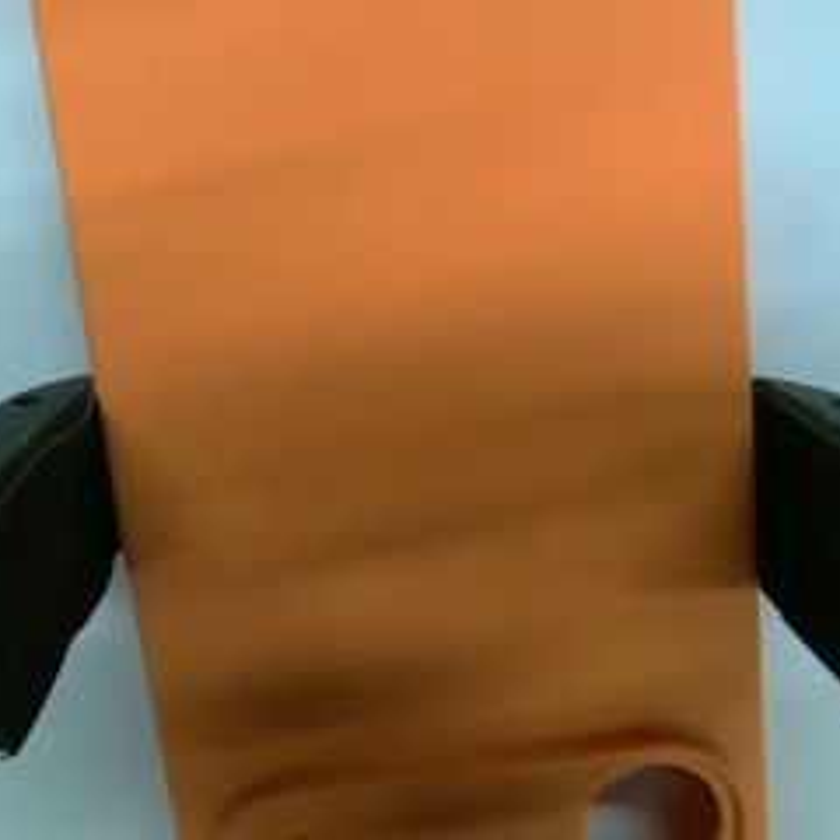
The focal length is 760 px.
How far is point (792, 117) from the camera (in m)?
0.10
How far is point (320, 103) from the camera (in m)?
0.07
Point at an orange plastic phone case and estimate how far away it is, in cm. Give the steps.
Pixel: (400, 190)
Edges: (109, 431), (746, 406)
Size in the image = √((746 - 109)² + (431 - 406)²) = 637 px
Actual size ≈ 6.9 cm
Depth = focal length × actual size / size in the image = 760 × 6.9 / 637 = 8.2 cm
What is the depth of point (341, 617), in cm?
8.5
